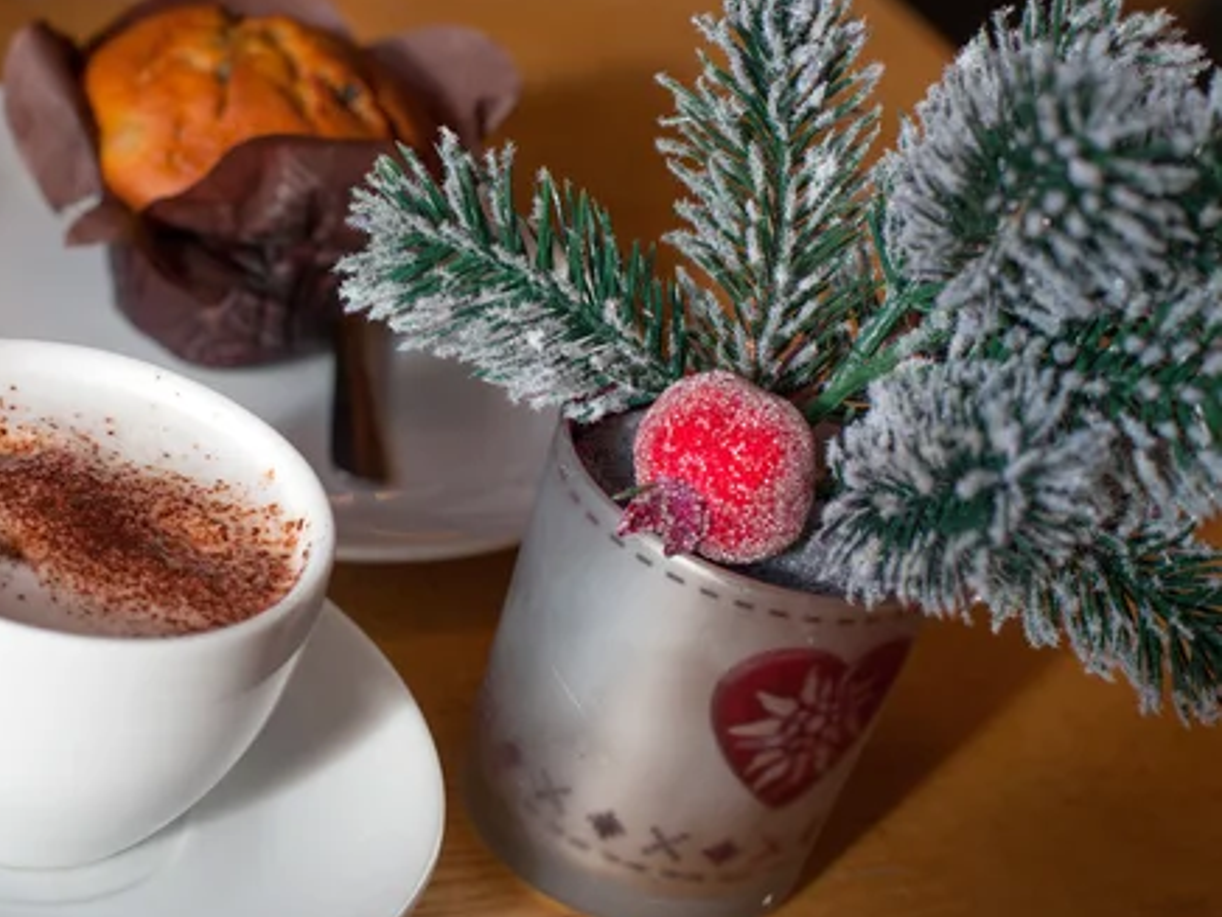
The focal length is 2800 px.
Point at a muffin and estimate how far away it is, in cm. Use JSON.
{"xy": [234, 150], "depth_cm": 63.0}
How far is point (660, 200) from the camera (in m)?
0.750
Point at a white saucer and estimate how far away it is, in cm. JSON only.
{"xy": [12, 273], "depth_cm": 67.8}
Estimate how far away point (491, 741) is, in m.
0.517
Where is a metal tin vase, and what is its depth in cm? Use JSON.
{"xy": [662, 719], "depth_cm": 48.8}
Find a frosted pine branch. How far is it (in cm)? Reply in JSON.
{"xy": [777, 169], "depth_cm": 48.4}
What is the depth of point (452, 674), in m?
0.559
